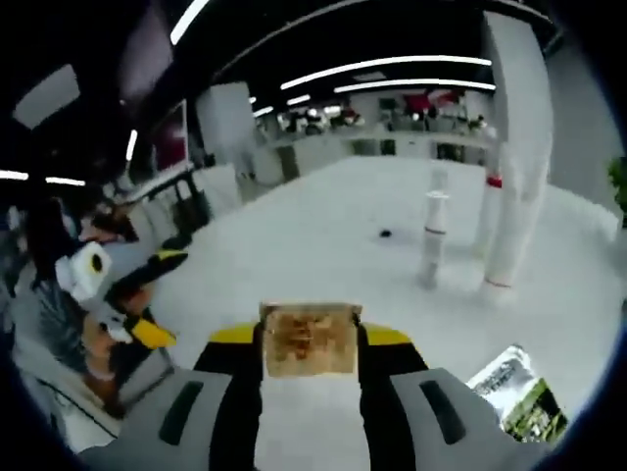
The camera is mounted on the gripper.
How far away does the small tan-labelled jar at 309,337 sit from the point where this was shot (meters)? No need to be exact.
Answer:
0.1 m
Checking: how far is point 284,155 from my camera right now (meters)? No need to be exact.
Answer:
3.6 m
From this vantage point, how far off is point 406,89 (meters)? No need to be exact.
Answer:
3.7 m
